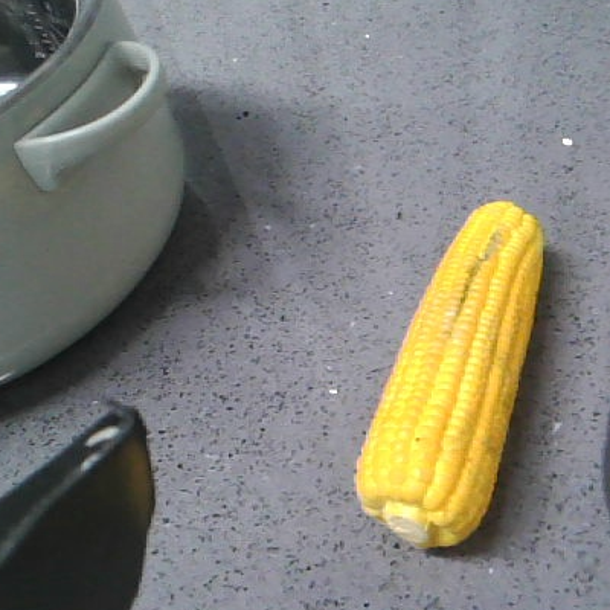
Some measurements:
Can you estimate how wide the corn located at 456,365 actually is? 4.8 cm
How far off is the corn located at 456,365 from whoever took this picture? 27.5 cm
